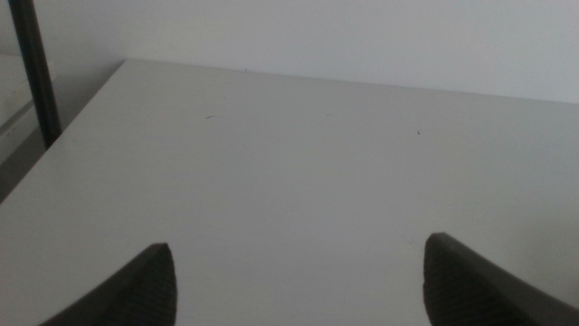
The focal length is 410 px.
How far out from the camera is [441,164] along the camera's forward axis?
462 millimetres

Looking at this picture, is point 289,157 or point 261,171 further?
point 289,157

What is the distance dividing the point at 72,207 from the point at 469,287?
331 mm

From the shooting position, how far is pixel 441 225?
14.60 inches

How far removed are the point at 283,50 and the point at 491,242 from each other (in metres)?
0.39

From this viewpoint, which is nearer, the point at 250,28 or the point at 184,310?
the point at 184,310

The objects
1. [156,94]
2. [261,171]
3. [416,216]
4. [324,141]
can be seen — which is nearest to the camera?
[416,216]

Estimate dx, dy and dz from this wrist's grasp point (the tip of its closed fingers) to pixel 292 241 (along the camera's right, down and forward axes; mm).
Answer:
(-5, 33, 214)

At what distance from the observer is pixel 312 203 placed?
37.7 cm

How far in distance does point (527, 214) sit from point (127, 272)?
1.334ft

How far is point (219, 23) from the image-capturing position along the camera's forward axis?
588 millimetres

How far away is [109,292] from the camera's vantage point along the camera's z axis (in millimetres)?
87

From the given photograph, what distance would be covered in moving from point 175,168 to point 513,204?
0.34 m

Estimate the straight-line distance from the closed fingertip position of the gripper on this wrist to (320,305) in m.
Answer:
0.18

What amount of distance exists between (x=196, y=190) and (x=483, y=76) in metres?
0.48

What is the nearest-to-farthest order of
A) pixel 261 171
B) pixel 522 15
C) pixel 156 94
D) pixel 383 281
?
pixel 383 281, pixel 261 171, pixel 156 94, pixel 522 15

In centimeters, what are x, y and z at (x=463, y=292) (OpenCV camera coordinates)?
(3.9, 2.9, 9.5)

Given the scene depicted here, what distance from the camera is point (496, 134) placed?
0.55 metres

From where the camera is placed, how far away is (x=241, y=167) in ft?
1.35

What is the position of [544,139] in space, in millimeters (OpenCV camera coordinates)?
(335, -34, 550)

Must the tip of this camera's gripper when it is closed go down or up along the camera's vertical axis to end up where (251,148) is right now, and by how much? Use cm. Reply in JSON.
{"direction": "up", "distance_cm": 4.7}

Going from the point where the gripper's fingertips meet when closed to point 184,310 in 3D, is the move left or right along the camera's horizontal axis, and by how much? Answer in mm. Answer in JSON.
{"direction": "left", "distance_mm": 76}

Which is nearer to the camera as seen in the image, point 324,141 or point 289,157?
point 289,157

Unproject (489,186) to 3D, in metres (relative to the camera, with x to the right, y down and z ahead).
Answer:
(0.208, 0.022, 0.437)

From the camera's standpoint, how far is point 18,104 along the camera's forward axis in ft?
1.62

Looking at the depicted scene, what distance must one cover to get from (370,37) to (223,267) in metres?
0.43

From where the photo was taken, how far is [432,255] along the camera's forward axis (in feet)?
0.36
